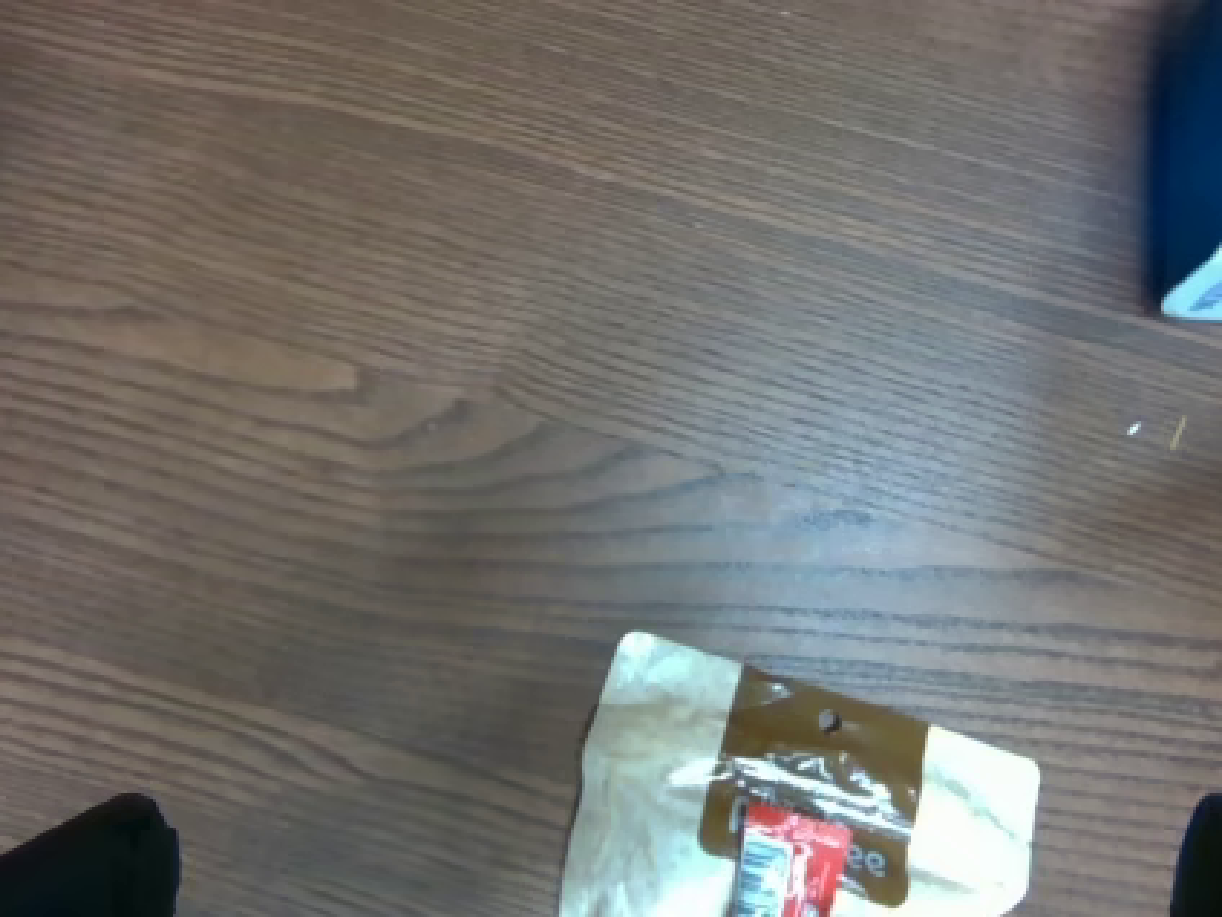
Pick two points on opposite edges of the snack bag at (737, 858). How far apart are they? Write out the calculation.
Physical span ≈ 15.3 cm
Opposite edges: (570, 831), (1014, 905)
Span in pixels = √((1014 − 570)² + (905 − 831)²) = 450 px
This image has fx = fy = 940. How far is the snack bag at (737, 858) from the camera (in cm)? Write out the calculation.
Depth = focal length × physical span / span in pixels = 940 × 15.3 / 450 = 32.0 cm
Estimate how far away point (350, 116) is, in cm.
33.6
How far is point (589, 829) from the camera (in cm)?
31.8
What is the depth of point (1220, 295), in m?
0.313
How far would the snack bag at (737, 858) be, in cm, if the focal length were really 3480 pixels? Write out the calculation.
Depth = focal length × physical span / span in pixels = 3480 × 15.3 / 450 = 118.3 cm
